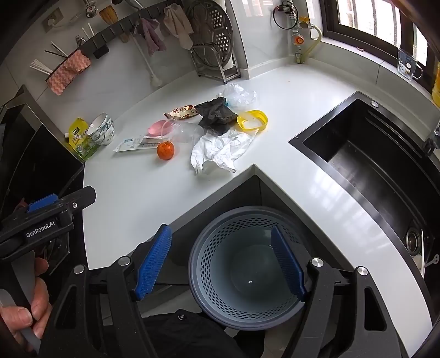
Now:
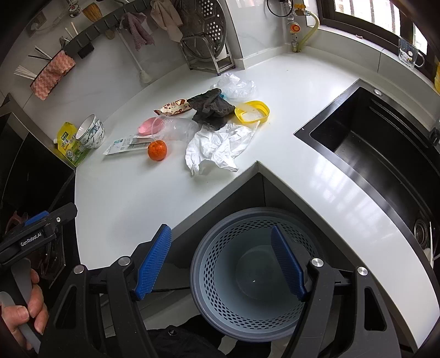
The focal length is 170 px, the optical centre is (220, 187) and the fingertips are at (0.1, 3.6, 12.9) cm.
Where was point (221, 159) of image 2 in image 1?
[222, 160]
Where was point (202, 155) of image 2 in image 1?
[205, 157]
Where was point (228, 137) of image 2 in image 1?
[229, 142]
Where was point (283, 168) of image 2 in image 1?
[277, 171]
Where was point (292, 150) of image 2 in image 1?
[287, 156]
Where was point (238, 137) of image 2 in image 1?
[238, 142]
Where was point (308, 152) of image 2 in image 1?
[302, 159]
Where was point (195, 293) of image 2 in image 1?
[193, 284]
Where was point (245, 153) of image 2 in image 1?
[243, 156]
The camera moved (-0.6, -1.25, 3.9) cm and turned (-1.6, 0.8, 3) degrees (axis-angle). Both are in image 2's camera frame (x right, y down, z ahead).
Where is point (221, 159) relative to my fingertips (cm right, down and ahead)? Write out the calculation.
In image 1: (222, 160)
Lens distortion: small
With the camera's turn undone = (222, 160) rotated by (1.6, -0.8, -3) degrees = (218, 155)
Parallax in y = 155 - 159 = -4 px, too small to triangulate
Depth ≈ 27.8 cm
Right of the camera = (x - centre x) × depth / focal length = (221 - 220) × 27.8 / 170 = 0.2 cm
Down from the camera = (y - centre y) × depth / focal length = (159 - 187) × 27.8 / 170 = -4.6 cm
From the fingertips = (right, down, depth) - fingertips = (0.2, -4.6, 27.8) - (0.1, 3.6, 12.9) = (0.1, -8.2, 14.9) cm
Is that point where the fingertips would close? no
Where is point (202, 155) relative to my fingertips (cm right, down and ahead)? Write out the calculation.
In image 1: (205, 157)
Lens distortion: small
With the camera's turn undone = (205, 157) rotated by (1.6, -0.8, -3) degrees = (201, 153)
Parallax in y = 153 - 155 = -2 px, too small to triangulate
Depth ≈ 33.2 cm
Right of the camera = (x - centre x) × depth / focal length = (202 - 220) × 33.2 / 170 = -3.5 cm
Down from the camera = (y - centre y) × depth / focal length = (155 - 187) × 33.2 / 170 = -6.2 cm
From the fingertips = (right, down, depth) - fingertips = (-3.5, -6.2, 33.2) - (0.1, 3.6, 12.9) = (-3.6, -9.8, 20.3) cm
Is that point where the fingertips would close? no
